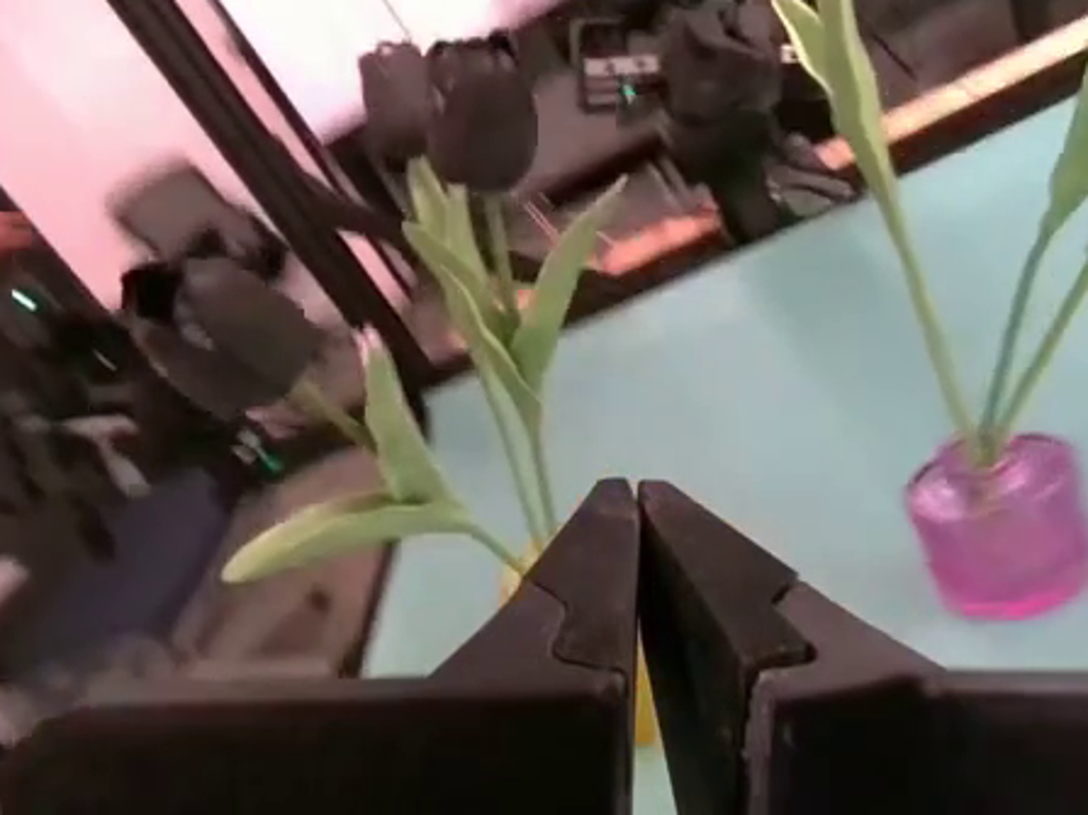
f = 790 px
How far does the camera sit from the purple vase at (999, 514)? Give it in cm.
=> 31.8
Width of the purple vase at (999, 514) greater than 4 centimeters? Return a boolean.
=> true
